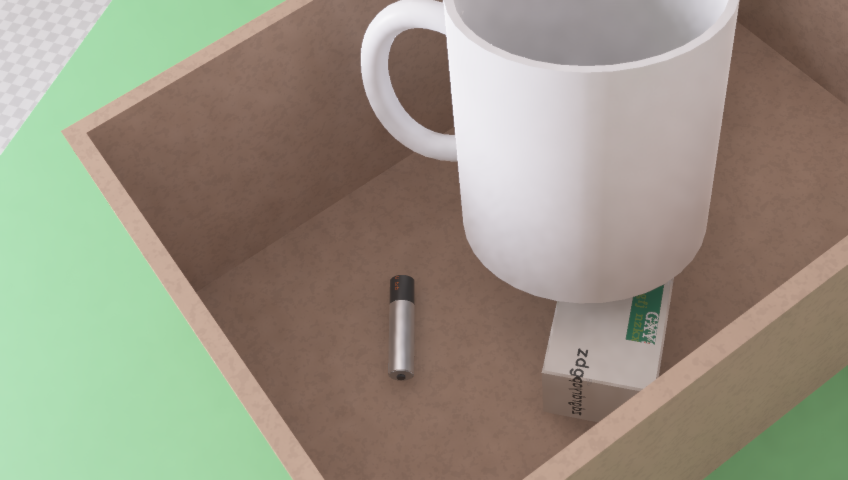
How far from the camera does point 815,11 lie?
451 mm

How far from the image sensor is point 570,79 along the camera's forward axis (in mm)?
298

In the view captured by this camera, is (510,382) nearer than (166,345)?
Yes

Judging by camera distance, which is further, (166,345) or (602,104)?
(166,345)

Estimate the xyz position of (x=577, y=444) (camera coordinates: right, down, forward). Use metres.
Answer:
(0.041, 0.055, 0.278)

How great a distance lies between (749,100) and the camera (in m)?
0.476

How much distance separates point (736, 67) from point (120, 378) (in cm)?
31.2

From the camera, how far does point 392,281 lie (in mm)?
437

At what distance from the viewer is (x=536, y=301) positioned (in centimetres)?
43.4

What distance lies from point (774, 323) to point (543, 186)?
0.270ft

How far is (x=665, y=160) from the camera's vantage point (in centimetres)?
32.5

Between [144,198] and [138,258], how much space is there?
0.084m

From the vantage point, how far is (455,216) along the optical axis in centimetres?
46.1

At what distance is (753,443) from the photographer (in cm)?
39.5

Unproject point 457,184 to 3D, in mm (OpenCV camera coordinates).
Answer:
(15, -25, 470)

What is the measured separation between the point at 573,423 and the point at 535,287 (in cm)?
6.8
